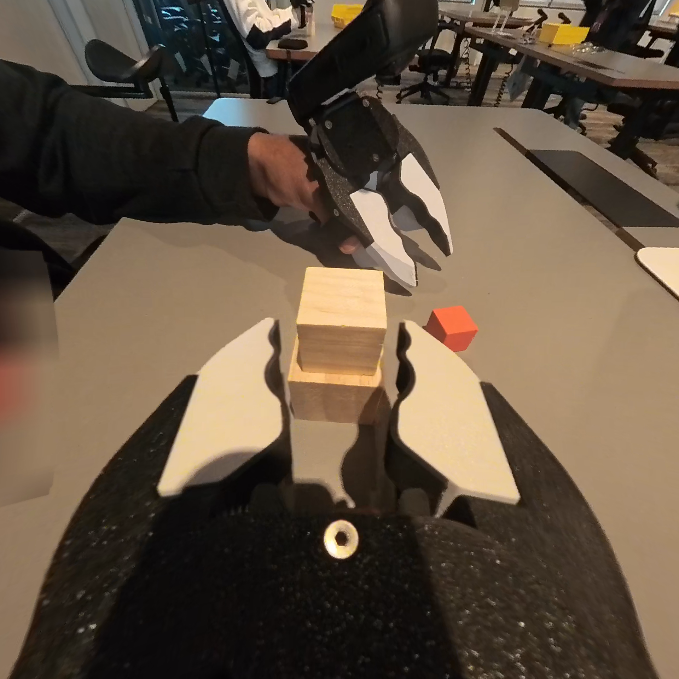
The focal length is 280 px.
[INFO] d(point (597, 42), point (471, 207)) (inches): 144.0
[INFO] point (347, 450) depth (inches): 6.9
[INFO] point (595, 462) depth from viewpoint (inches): 7.0
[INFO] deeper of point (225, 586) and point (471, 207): point (471, 207)
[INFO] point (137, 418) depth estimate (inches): 7.2
